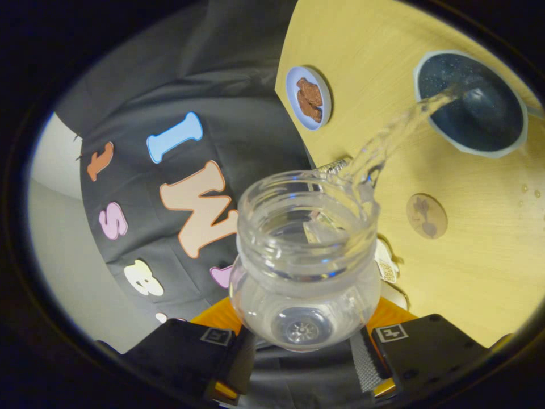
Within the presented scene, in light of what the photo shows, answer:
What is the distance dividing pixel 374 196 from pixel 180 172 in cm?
73.5

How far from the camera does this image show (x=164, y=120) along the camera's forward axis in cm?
71.9

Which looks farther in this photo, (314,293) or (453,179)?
(453,179)

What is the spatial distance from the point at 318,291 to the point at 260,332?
0.141 ft

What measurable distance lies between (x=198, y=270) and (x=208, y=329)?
2.530 ft

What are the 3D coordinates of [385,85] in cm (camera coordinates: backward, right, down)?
(-17.7, 14.9, -20.3)

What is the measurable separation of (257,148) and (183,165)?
12.95 inches

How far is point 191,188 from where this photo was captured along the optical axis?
723 millimetres

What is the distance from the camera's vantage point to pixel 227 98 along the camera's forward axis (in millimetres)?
701

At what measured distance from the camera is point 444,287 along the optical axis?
0.641ft

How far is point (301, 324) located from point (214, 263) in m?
0.74

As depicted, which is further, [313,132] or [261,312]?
[313,132]

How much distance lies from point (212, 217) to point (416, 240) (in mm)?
686

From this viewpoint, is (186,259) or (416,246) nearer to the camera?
(416,246)

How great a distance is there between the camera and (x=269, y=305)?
0.268 feet

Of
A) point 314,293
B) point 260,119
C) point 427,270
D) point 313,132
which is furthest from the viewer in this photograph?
point 260,119

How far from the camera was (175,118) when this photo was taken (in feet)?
2.35

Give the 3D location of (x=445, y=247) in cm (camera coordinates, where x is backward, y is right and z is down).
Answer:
(-18.3, 25.8, 7.5)

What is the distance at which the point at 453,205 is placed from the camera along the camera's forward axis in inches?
6.03

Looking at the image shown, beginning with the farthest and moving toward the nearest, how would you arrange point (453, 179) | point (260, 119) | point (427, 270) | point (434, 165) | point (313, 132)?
point (260, 119) → point (313, 132) → point (427, 270) → point (434, 165) → point (453, 179)

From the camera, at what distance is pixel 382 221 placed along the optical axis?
34.5 cm

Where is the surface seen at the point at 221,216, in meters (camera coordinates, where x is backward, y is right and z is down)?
(-0.726, -0.205, 0.051)

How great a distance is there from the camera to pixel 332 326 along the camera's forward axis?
2.80 inches
